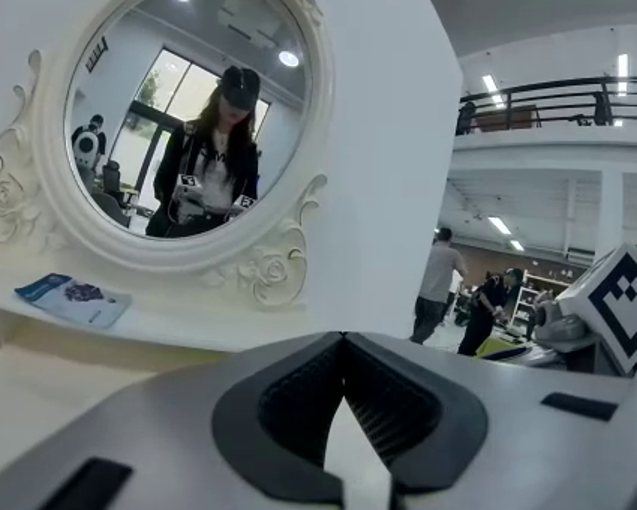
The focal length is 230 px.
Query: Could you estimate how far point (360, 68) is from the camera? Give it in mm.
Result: 455 millimetres
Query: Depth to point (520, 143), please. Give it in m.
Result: 1.756 metres
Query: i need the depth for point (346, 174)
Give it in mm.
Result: 525 millimetres
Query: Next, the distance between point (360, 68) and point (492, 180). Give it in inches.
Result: 128.3 inches
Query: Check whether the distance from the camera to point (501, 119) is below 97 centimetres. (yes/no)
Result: No
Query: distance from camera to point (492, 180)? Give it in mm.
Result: 2576 millimetres
